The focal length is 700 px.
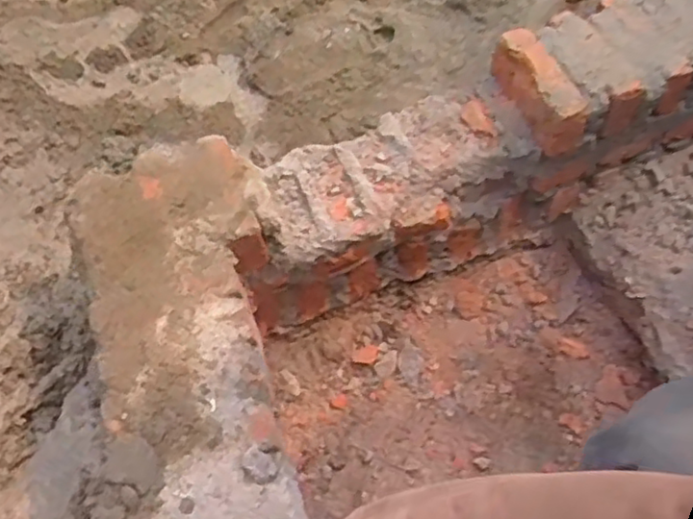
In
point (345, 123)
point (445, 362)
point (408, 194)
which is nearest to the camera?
point (408, 194)

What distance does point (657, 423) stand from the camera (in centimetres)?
42.8

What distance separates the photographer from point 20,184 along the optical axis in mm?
1062

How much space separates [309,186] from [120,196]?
221 millimetres

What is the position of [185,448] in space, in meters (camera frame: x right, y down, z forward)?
(-0.145, 0.170, 0.631)

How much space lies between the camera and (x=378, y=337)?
38.45 inches

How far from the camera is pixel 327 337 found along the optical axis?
0.971 m

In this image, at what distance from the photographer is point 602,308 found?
0.953 metres

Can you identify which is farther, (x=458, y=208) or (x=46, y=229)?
(x=46, y=229)

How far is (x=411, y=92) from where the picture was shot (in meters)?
1.106

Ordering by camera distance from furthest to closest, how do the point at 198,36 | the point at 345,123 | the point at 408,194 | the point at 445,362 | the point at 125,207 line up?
the point at 198,36, the point at 345,123, the point at 445,362, the point at 408,194, the point at 125,207

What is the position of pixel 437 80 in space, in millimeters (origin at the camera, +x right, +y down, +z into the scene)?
(146, -288, 1129)

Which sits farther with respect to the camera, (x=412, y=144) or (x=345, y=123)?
(x=345, y=123)

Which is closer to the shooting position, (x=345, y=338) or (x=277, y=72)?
(x=345, y=338)

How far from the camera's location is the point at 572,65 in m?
0.825

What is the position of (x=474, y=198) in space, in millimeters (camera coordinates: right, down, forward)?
(166, -79, 913)

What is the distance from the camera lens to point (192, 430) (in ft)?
2.100

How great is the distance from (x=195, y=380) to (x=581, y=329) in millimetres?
552

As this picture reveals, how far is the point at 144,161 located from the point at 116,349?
0.750 feet

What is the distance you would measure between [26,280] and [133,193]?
250 mm

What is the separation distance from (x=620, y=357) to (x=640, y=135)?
0.959ft

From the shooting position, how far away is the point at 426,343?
978mm

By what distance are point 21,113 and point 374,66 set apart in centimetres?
57.7
